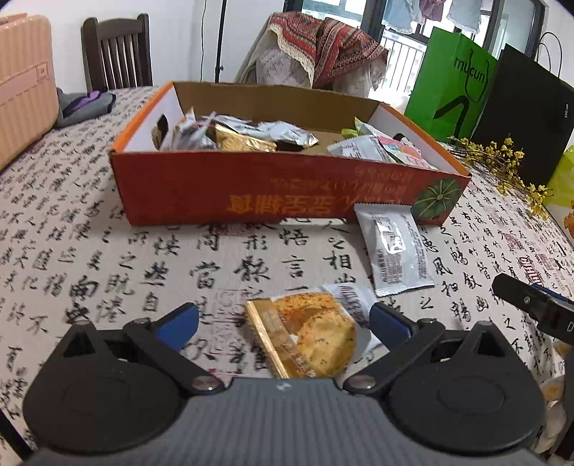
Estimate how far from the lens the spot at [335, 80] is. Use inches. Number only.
40.0
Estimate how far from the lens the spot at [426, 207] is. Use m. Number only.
0.242
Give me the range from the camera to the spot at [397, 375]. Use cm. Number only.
6.2
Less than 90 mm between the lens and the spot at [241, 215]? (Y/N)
N.
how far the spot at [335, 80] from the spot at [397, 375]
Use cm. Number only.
121.8
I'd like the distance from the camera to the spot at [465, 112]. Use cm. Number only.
47.6
